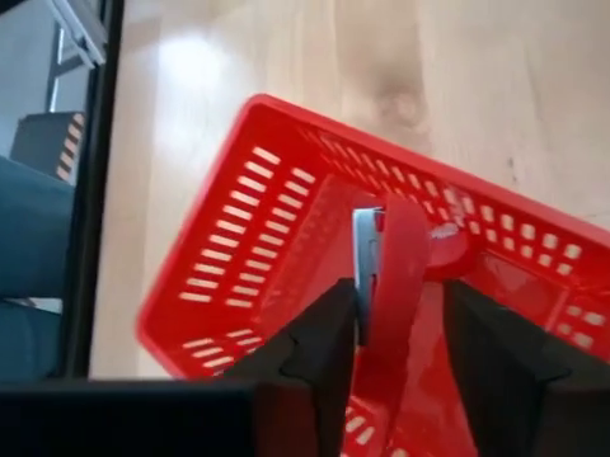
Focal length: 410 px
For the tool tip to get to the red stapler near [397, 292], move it 0 centimeters to the left, 1 centimeter up and 2 centimeters back.
